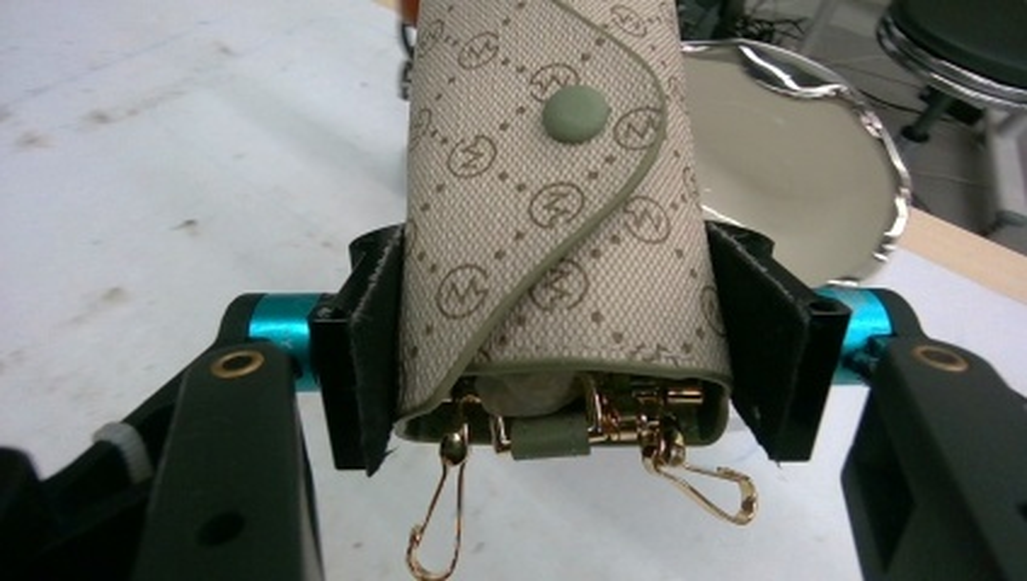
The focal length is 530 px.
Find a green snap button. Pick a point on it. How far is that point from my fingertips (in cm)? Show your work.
Where the fingertips would meet: pixel (554, 320), depth ≈ 11.2 cm
Green snap button: pixel (575, 112), depth ≈ 8.7 cm
Ahead = object depth - fingertip depth = 8.7 - 11.2 = -2.5 cm
Right of the fingertips ≈ 0.1 cm
Down from the fingertips ≈ -3.6 cm
Distance = sqrt(ahead^2 + right^2 + down^2) = sqrt((-2.5)^2 + 0.1^2 + (-3.6)^2) = 4.4 cm
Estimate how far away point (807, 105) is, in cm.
20.4
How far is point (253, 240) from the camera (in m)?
0.274
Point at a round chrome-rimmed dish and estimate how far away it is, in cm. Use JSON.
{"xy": [802, 175], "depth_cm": 23.9}
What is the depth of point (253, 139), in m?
0.323
